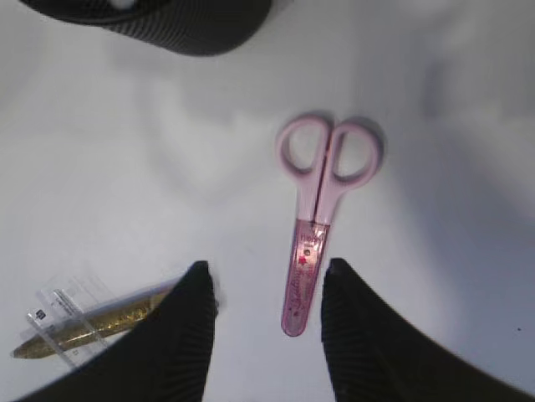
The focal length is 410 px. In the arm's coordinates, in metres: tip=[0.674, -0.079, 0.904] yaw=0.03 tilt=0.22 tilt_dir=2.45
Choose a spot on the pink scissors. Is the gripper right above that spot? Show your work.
Pink scissors: at (317, 227)
Going straight down, the gripper lands at: (293, 180)
Offset right in the picture ≈ 0.014 m
Offset up in the picture ≈ -0.024 m
Picture right, in the arm's axes = (cos(yaw), sin(yaw)) = (cos(0.03), sin(0.03)) = (1.000, 0.030)
Picture up, in the arm's axes = (-sin(yaw), cos(yaw)) = (-0.030, 1.000)
Move = offset right * picture right + offset up * picture up = 0.014 * (1.000, 0.030) + (-0.024) * (-0.030, 1.000) = (0.015, -0.024) m
New position = tip + move = (0.674, -0.079) + (0.015, -0.024) = (0.689, -0.103) m
Length of the move = sqrt(0.015^2 + (-0.024)^2) = 0.028 m
Lined up (within 0.02 m)? 0.028 >= 0.02, so no
